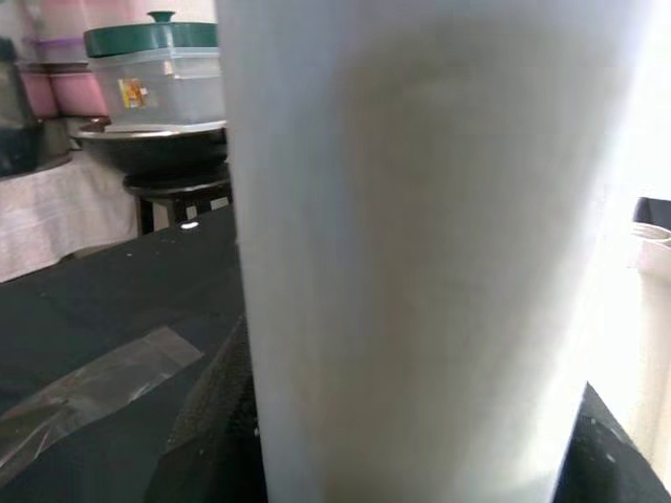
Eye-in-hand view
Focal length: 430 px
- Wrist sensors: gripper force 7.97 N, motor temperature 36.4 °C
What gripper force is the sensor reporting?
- The sensor reports a gripper force of 7.97 N.
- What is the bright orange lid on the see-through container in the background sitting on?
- The lid on that container is green, not orange, and the container sits on a dark, wide, round pan-like object.
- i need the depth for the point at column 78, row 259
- 48.5 cm
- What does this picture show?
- A large, pale, smooth object fills the middle of the view close to the camera, with a dark surface behind it and household containers, a stool and a cloth-covered area in the background.
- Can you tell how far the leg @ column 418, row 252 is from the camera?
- 5.2 cm
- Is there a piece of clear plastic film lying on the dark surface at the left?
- Yes, a crumpled piece of clear plastic lies on the dark surface.
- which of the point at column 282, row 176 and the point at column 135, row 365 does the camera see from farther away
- the point at column 135, row 365
